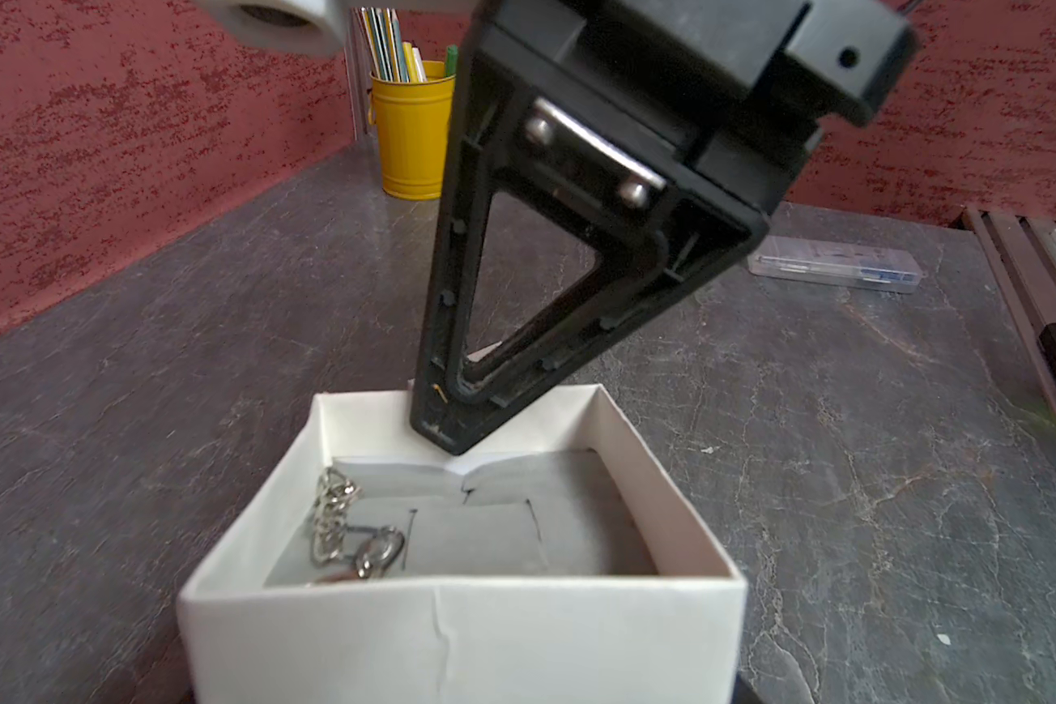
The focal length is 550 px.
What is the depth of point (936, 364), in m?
0.38
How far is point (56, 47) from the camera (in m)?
0.45
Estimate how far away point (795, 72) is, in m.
0.09
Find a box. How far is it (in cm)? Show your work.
Pixel: (412, 684)
Endpoints: (179, 598), (744, 580)
Apparent size = sqrt((744 - 179)**2 + (598 - 580)**2) = 565 px
True size ~ 7.0 cm
Depth = focal length * true size / apparent size = 550 * 7.0 / 565 = 6.8 cm
